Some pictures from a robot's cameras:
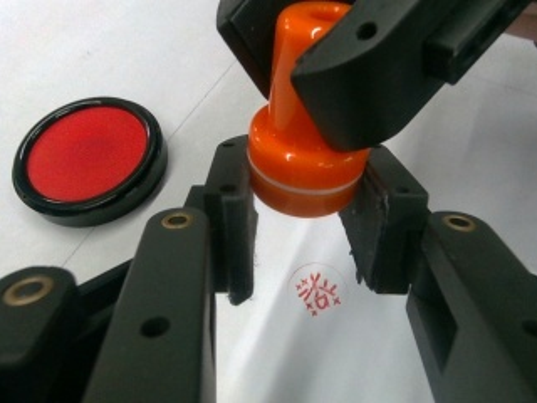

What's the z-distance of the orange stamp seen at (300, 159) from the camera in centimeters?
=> 8.7 centimetres
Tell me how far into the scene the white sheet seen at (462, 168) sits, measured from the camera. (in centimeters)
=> 17.2 centimetres
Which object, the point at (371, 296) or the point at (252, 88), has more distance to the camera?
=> The point at (252, 88)
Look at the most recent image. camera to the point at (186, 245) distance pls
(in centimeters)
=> 7.1 centimetres
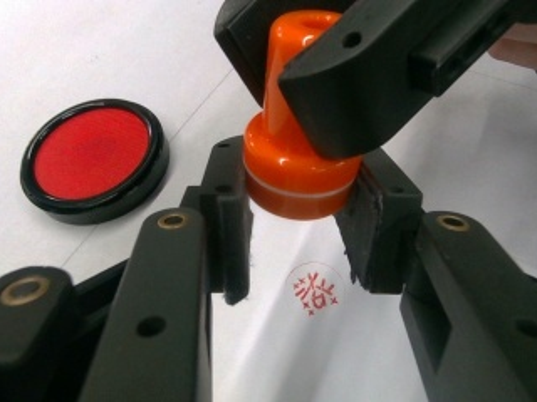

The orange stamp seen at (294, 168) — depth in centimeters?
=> 8.8 centimetres
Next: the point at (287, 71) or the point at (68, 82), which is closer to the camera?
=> The point at (287, 71)
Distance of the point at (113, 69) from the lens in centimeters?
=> 22.4 centimetres
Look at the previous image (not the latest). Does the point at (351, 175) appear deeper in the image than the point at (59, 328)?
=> Yes
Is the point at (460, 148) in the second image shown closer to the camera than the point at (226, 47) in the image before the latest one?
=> Yes
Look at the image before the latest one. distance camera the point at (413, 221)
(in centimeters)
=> 8.4 centimetres
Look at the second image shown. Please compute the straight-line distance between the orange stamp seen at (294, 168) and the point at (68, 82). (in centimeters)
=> 19.5 centimetres
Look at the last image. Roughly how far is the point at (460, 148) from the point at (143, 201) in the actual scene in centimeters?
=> 15.3 centimetres
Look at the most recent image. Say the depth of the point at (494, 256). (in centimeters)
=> 6.8 centimetres
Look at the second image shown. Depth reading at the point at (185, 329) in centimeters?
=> 5.2 centimetres
